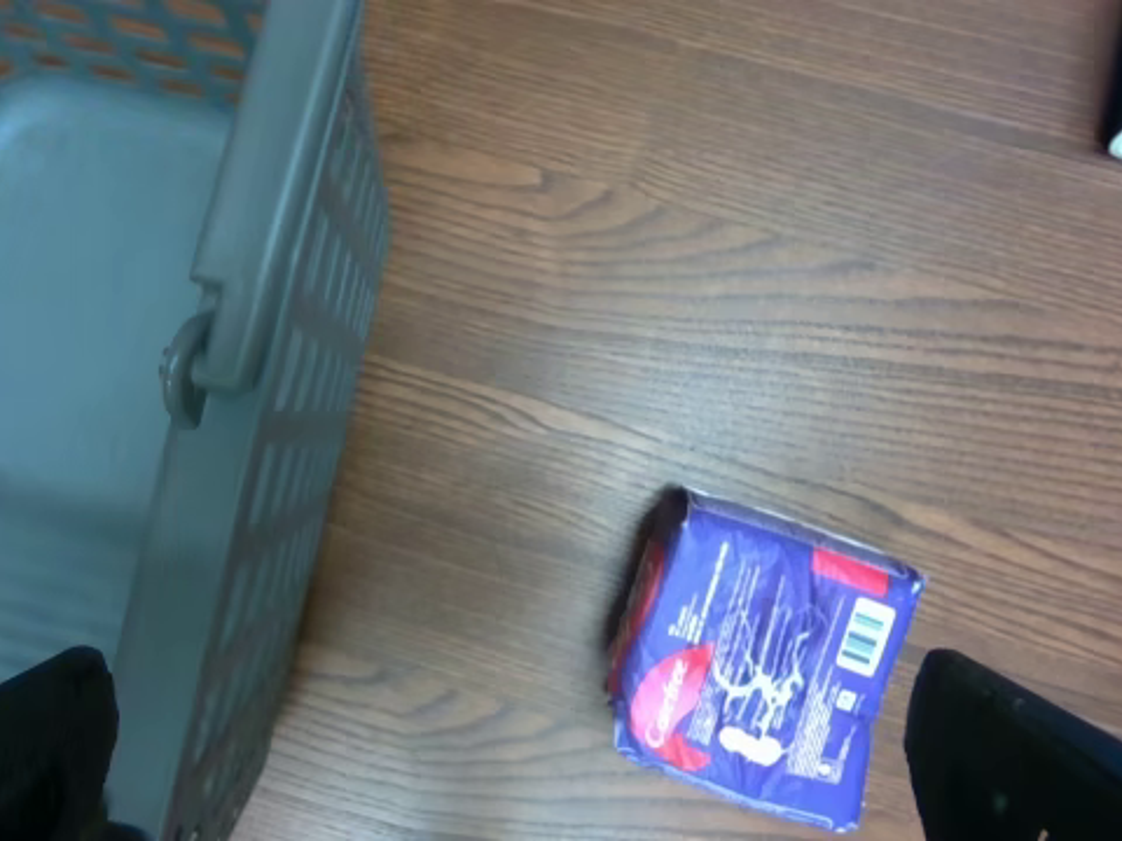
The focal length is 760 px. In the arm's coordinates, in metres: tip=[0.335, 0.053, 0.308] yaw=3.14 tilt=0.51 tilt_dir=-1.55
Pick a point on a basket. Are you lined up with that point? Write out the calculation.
Basket: pixel (36, 494)
Spot straight below the gripper: (503, 515)
Offset right in the image ~ -0.256 m
Offset up in the image ~ 0.010 m
Image right, in the arm's axes = (cos(yaw), sin(yaw)) = (cos(3.14), sin(3.14)) = (-1.000, 0.002)
Image up, in the arm's axes = (-sin(yaw), cos(yaw)) = (-0.002, -1.000)
Move = offset right * image right + offset up * image up = -0.256 * (-1.000, 0.002) + 0.010 * (-0.002, -1.000) = (0.256, -0.011) m
Goal = tip + move = (0.335, 0.053) + (0.256, -0.011) = (0.591, 0.042) m
Length of the move = sqrt(0.256**2 + (-0.011)**2) = 0.256 m
Lined up (within 0.02 m)? 0.256 >= 0.02, so no
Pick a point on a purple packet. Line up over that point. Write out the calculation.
Purple packet: pixel (767, 610)
Spot straight below the gripper: (503, 515)
Offset right in the image ~ 0.122 m
Offset up in the image ~ -0.039 m
Image right, in the arm's axes = (cos(yaw), sin(yaw)) = (cos(3.14), sin(3.14)) = (-1.000, 0.002)
Image up, in the arm's axes = (-sin(yaw), cos(yaw)) = (-0.002, -1.000)
Move = offset right * image right + offset up * image up = 0.122 * (-1.000, 0.002) + (-0.039) * (-0.002, -1.000) = (-0.122, 0.039) m
Goal = tip + move = (0.335, 0.053) + (-0.122, 0.039) = (0.213, 0.092) m
Length of the move = sqrt((-0.122)**2 + 0.039**2) = 0.128 m
Lined up already (within 0.02 m)? 0.128 >= 0.02, so no
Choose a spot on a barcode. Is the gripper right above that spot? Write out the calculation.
Barcode: pixel (873, 620)
Spot straight below the gripper: (503, 515)
Offset right in the image ~ 0.171 m
Offset up in the image ~ -0.044 m
Image right, in the arm's axes = (cos(yaw), sin(yaw)) = (cos(3.14), sin(3.14)) = (-1.000, 0.002)
Image up, in the arm's axes = (-sin(yaw), cos(yaw)) = (-0.002, -1.000)
Move = offset right * image right + offset up * image up = 0.171 * (-1.000, 0.002) + (-0.044) * (-0.002, -1.000) = (-0.171, 0.044) m
Goal = tip + move = (0.335, 0.053) + (-0.171, 0.044) = (0.164, 0.097) m
Length of the move = sqrt((-0.171)**2 + 0.044**2) = 0.177 m
Lined up (within 0.02 m)? 0.177 >= 0.02, so no
